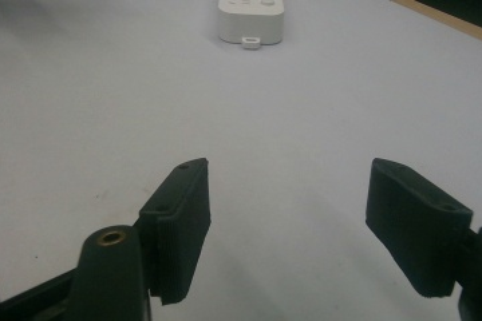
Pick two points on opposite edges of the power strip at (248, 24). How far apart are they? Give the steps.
Real size ≈ 6.6 cm
Edges: (217, 24), (283, 24)
Apparent size = 283 − 217 = 66 px
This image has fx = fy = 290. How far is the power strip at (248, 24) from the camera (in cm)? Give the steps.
Distance = focal length × real size ÷ apparent size = 290 × 6.6 ÷ 66 = 29.0 cm
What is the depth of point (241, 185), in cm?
18.6
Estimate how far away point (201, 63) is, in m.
0.274
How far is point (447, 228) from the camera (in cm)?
6.7
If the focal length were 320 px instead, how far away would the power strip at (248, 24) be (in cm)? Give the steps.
Distance = focal length × real size ÷ apparent size = 320 × 6.6 ÷ 66 = 32.0 cm
